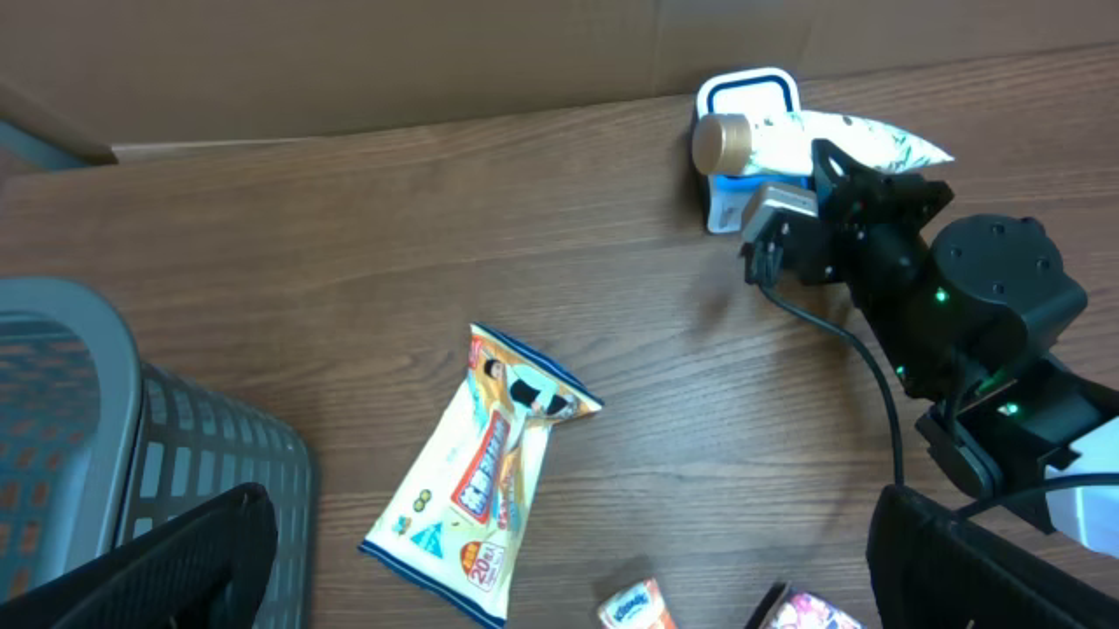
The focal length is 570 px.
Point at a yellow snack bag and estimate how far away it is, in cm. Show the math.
Pixel: (444, 535)
Opposite edges: (430, 587), (547, 359)
Span in pixels = √((547 − 430)² + (587 − 359)²) = 256 px
True span ≈ 20.9 cm
Distance from the camera = focal length × true span / span in pixels = 570 × 20.9 / 256 = 46.5 cm
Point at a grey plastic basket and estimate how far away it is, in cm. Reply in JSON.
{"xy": [126, 444], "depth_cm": 24.8}
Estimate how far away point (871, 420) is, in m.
0.49
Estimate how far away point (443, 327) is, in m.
0.55
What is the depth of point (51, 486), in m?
0.48
